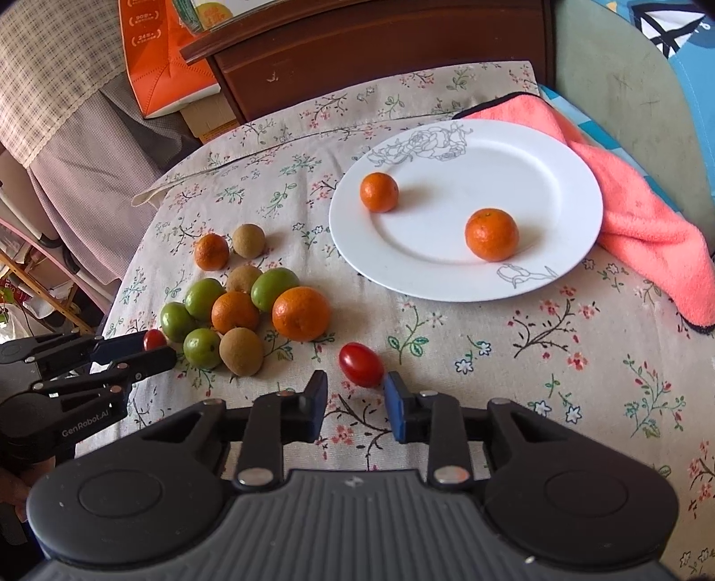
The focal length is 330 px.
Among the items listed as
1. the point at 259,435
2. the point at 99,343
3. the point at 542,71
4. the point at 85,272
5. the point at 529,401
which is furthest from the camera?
the point at 85,272

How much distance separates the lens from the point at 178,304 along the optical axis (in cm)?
22.7

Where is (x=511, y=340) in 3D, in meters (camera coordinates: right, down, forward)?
(0.086, 0.022, 0.166)

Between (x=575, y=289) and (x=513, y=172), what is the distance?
0.110 m

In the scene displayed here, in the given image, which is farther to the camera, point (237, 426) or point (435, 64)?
point (435, 64)

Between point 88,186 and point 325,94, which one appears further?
point 88,186

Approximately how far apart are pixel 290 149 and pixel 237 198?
96mm

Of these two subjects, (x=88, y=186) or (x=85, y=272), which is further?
(x=85, y=272)

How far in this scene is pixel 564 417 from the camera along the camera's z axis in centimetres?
13.5

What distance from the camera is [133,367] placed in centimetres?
18.4

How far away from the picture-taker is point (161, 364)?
0.205 metres

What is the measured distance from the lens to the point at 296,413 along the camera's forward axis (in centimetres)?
9.9

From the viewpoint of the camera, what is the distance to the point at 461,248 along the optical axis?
0.200 metres

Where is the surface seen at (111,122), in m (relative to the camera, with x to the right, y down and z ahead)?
(-0.414, -0.306, 0.395)

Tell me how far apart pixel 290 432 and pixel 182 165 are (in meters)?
0.446

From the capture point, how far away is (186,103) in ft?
1.433

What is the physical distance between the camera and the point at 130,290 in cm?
29.8

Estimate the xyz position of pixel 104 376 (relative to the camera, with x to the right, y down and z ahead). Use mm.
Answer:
(-151, 46, 157)

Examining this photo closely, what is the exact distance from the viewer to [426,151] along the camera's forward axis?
10.59 inches

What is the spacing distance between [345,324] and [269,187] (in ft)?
0.619

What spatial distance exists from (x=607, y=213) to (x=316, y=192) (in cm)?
23.8

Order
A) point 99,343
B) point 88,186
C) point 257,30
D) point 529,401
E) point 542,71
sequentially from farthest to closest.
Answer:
point 88,186
point 542,71
point 257,30
point 99,343
point 529,401

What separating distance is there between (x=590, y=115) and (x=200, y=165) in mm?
519
